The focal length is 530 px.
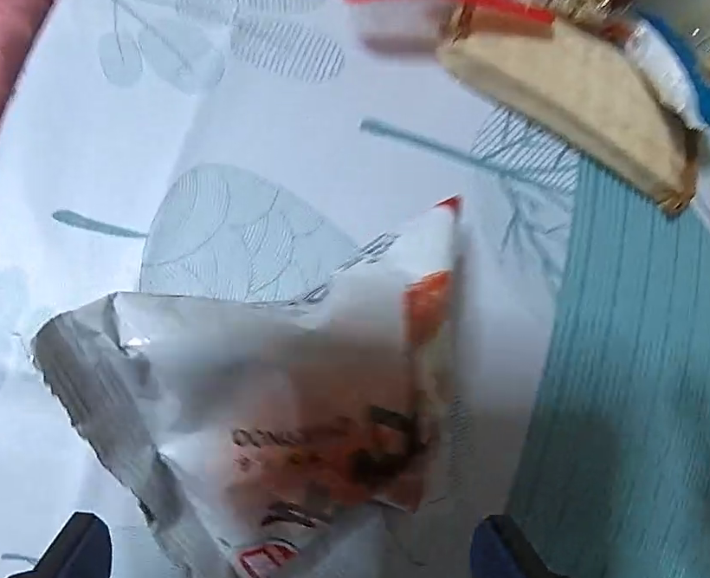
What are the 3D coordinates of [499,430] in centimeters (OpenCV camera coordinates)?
(5.0, 4.7, 17.4)

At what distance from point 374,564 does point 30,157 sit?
178 millimetres

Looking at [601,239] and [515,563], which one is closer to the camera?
[515,563]

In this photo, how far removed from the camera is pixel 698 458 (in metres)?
0.20

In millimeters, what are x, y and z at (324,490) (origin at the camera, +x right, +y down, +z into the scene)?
(-6, 41, 102)

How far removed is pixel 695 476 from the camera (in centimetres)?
19.7

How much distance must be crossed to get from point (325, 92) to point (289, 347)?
0.11 m

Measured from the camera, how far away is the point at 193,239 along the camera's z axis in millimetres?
158

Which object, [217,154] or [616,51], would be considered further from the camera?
[616,51]

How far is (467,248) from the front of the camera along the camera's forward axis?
179 millimetres

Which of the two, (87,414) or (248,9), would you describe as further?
(248,9)

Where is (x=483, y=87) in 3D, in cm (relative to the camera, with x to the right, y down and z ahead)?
(4.9, -7.6, 18.6)

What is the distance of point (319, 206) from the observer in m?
0.17

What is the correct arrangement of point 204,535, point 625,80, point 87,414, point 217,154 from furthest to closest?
1. point 625,80
2. point 217,154
3. point 204,535
4. point 87,414

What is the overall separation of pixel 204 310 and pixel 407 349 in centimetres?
3.9

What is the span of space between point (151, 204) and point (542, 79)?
0.14 metres

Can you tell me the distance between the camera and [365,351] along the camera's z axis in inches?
3.86

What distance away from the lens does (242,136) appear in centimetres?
16.6

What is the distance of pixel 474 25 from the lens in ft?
0.58

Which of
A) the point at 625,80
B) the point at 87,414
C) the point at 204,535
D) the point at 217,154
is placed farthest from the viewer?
the point at 625,80

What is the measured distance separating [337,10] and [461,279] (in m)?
0.11

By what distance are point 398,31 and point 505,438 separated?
152 mm

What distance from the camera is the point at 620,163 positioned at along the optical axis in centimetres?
19.3
